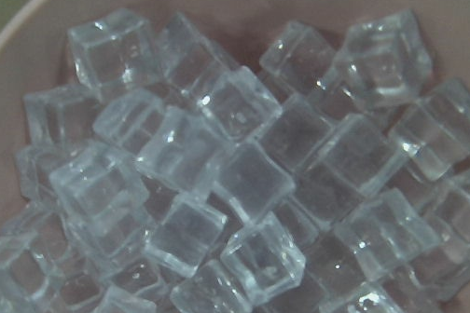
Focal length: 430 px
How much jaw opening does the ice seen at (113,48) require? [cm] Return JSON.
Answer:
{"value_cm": 2.8}
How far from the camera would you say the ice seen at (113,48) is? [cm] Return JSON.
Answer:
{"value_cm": 14.8}
